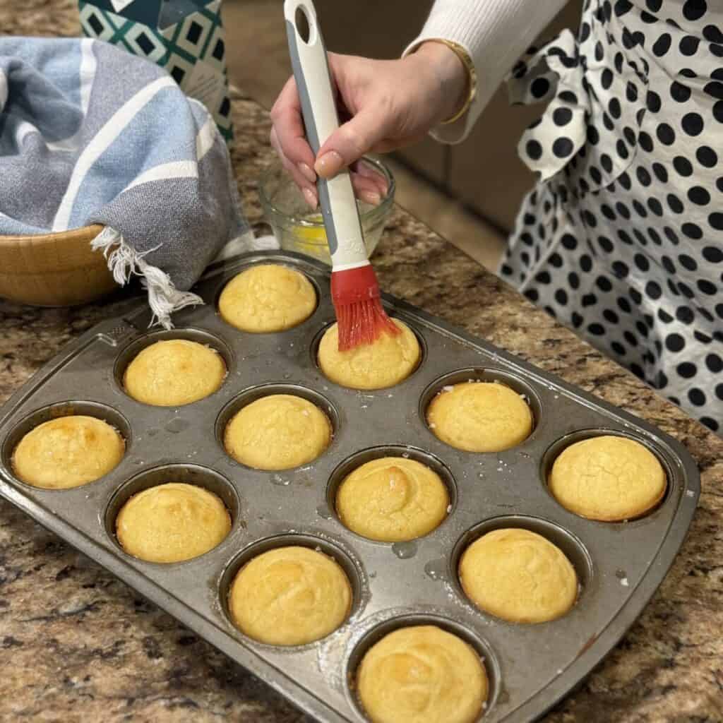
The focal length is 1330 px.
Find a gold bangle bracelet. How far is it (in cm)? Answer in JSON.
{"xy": [469, 78], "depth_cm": 95.1}
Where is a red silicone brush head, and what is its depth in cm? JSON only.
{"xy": [359, 307], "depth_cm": 86.6}
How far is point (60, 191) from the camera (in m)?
0.917
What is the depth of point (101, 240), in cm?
86.7
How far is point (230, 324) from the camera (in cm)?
91.1
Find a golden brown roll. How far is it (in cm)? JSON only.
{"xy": [289, 596], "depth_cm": 74.5}
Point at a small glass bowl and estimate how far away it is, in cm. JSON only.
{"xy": [311, 222], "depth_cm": 94.8}
